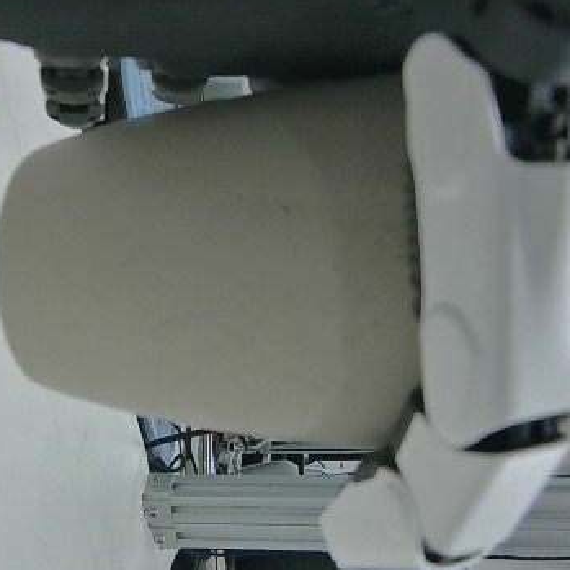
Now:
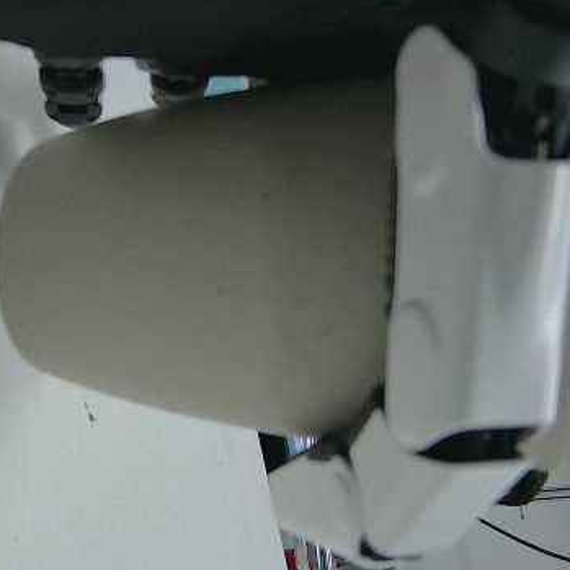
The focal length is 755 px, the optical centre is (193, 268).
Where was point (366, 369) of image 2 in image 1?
moved
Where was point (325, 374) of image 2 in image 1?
moved
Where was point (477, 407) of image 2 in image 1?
moved
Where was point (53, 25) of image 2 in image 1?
on the gripper
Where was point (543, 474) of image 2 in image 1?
on the gripper
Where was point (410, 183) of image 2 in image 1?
moved
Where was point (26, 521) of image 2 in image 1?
out of view
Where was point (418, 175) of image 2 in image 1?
moved
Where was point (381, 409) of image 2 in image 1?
on the gripper
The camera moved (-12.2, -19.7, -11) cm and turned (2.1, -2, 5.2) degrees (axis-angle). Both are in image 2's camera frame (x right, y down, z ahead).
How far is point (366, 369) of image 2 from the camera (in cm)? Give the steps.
Same point in image 1: it moved, so can't triangulate
Depth by eye ≈ 10.4 cm
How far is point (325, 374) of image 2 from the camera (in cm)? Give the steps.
Same point in image 1: it moved, so can't triangulate
Depth by eye ≈ 10.7 cm
